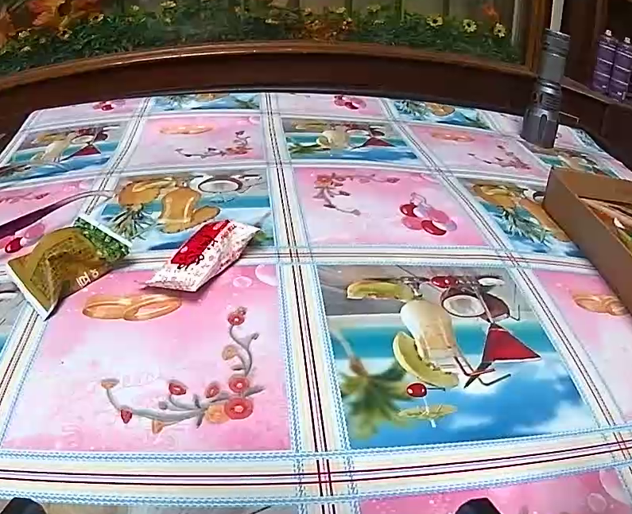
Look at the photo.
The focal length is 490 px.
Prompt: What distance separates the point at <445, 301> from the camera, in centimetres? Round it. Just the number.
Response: 27

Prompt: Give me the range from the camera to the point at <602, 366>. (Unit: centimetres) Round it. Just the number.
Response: 23

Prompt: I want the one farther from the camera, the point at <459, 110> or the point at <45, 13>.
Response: point at <45, 13>

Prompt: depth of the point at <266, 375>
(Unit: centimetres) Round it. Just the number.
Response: 21

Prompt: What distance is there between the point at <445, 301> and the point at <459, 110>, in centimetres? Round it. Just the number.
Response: 44

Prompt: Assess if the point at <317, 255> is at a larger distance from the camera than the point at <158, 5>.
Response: No.

